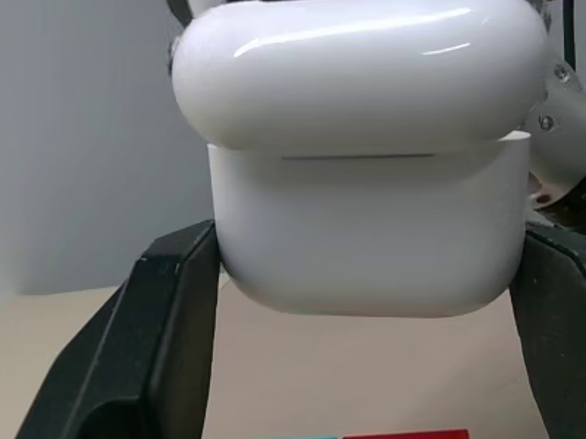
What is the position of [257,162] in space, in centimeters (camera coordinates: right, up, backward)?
(-0.5, 0.9, -8.6)

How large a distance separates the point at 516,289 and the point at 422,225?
2.2 centimetres

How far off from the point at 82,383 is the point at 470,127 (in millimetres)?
54

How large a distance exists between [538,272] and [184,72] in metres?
0.059

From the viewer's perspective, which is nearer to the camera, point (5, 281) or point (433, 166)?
point (433, 166)

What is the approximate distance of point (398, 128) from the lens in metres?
0.072

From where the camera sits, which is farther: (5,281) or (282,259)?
(5,281)

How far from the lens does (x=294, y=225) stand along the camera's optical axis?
89 mm

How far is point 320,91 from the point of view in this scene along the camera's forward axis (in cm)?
7.1

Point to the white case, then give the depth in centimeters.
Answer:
[367,162], 8.4 centimeters

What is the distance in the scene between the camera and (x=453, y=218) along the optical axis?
8.4 cm

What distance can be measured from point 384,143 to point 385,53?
0.46 inches

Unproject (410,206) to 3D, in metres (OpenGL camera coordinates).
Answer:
(0.017, 0.002, -0.085)

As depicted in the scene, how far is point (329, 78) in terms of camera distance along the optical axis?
0.231 ft

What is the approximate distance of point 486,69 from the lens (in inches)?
2.67

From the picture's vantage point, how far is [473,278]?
3.39 inches

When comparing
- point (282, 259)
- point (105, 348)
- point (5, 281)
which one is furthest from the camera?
point (5, 281)

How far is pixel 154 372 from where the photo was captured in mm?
62
